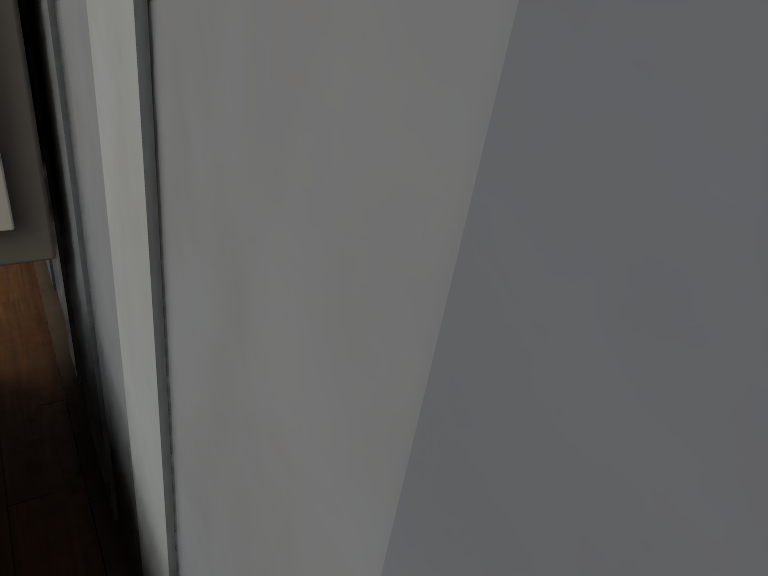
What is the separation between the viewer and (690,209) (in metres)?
0.13

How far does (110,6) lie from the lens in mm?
597

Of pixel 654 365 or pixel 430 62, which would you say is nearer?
pixel 654 365

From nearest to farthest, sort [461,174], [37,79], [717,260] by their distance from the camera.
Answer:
[717,260] → [461,174] → [37,79]

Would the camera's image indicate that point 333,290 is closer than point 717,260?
No

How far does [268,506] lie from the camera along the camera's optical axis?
468mm

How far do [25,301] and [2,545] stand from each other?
1.22 metres

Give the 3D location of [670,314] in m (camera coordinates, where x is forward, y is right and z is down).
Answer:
(0.134, 0.061, 0.006)

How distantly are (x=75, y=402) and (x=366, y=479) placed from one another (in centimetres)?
212.5

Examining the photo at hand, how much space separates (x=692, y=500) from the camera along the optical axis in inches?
5.41

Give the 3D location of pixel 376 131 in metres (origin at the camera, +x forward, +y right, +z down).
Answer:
(0.249, -0.003, -0.062)

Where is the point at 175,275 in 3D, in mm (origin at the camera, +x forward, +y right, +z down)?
(610, -202, -12)

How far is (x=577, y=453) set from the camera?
0.542 ft

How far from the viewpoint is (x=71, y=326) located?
2.06 metres

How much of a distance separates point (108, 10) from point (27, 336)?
226.1 centimetres

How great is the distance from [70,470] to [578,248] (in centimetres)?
220.6

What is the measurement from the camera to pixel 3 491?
6.253ft

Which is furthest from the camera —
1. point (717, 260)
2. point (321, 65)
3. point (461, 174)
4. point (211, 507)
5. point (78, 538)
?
point (78, 538)

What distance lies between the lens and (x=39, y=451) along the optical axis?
204.7 cm

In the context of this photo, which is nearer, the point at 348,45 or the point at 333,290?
the point at 348,45

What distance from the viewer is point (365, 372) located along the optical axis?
293mm

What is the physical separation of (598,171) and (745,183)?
0.03 metres

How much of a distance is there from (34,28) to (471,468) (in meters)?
1.50
